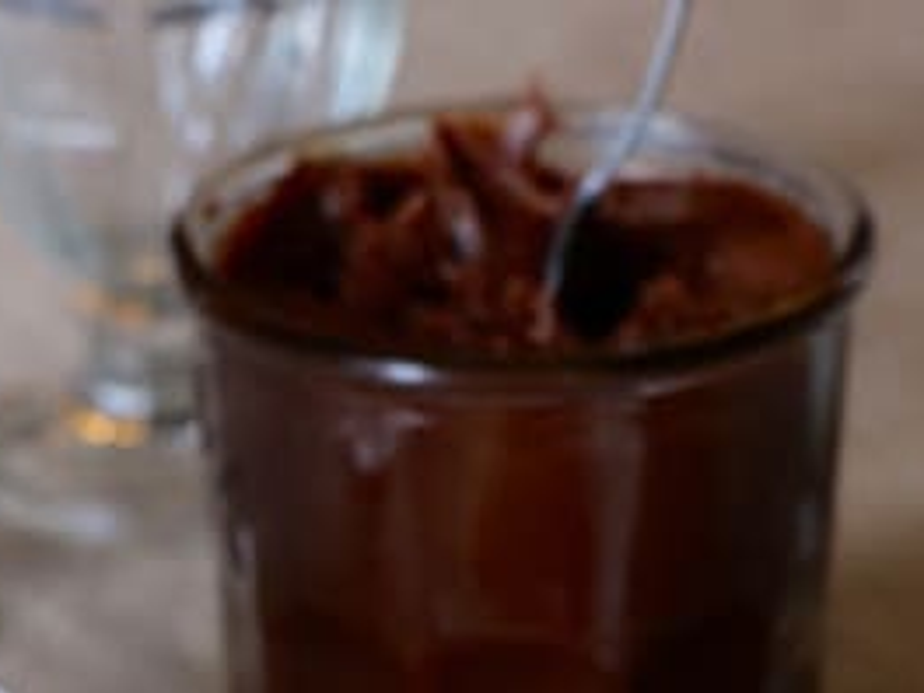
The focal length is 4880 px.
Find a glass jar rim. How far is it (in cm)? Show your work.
Location: (523, 365)
Opposite edges: (173, 246), (873, 239)
Size in pixels = √((873 − 173)² + (246 − 239)²) = 700 px
Physical size ≈ 9.5 cm
Depth = focal length × physical size ÷ size in pixels = 4880 × 9.5 ÷ 700 = 66.2 cm
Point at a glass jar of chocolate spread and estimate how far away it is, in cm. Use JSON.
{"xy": [519, 488], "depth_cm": 63.2}
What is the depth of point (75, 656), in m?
0.735
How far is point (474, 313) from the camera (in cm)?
64.1
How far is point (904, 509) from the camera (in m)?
0.764
